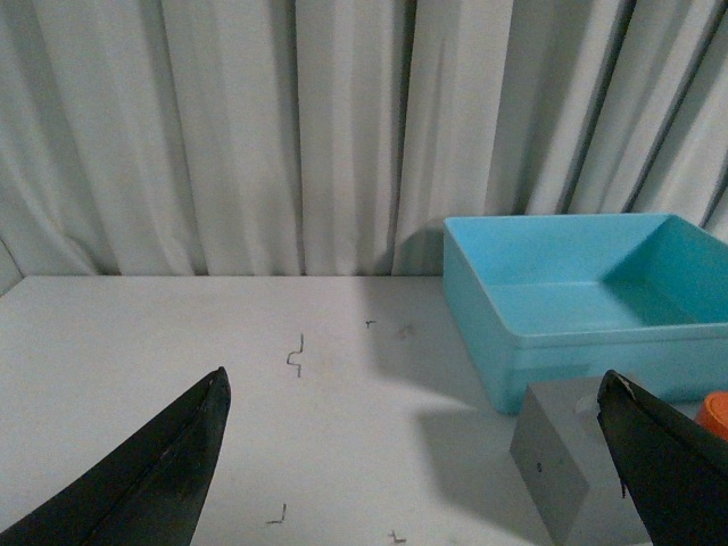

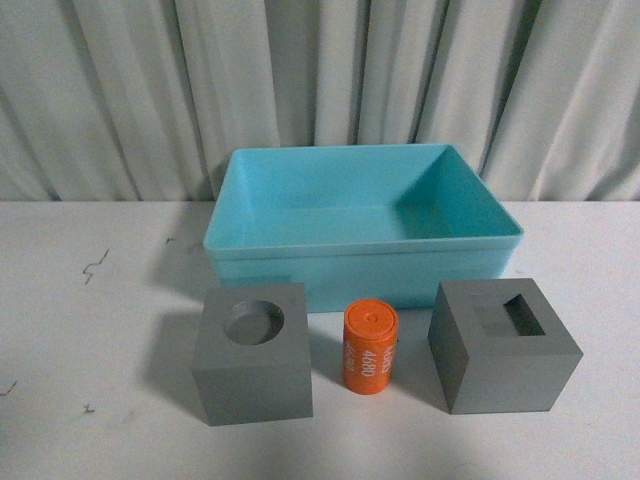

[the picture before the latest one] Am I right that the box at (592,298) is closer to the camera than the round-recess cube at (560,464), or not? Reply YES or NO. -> NO
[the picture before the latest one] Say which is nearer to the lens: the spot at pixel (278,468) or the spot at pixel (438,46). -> The nearer one is the spot at pixel (278,468).
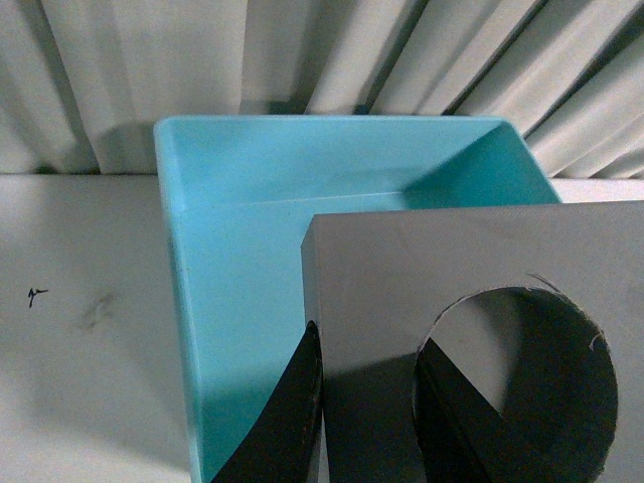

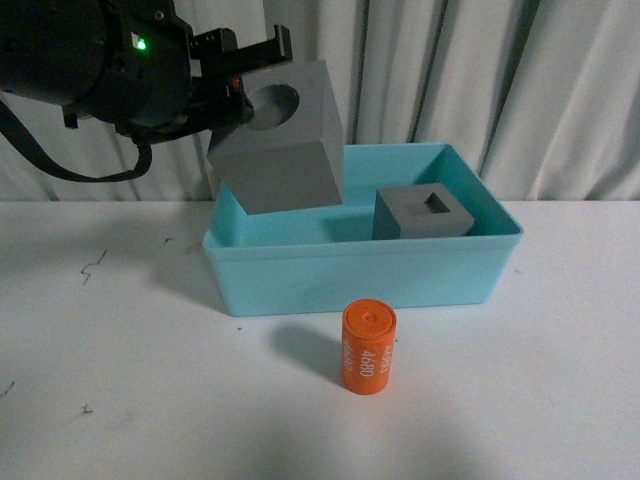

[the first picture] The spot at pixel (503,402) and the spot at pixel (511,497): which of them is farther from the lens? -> The spot at pixel (503,402).
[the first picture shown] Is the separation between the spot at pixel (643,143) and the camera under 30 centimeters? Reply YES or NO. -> NO
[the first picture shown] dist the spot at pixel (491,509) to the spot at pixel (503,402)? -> About 10.2 centimeters, straight-line.
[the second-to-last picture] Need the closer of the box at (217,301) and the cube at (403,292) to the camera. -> The cube is nearer.
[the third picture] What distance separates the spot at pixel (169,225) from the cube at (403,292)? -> Around 18.5 centimeters, point to point.
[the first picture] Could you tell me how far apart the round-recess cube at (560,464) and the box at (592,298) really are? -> Straight line: 35.4 centimeters.
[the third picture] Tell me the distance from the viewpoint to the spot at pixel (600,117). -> That's 41.0 centimeters.
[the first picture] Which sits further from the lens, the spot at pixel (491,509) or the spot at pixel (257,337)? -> The spot at pixel (257,337) sits farther back.
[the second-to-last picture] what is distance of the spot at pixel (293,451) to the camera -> The camera is 6.2 centimeters from the spot at pixel (293,451).
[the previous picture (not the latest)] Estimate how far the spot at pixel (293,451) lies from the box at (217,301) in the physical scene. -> It comes to 27.1 centimeters.
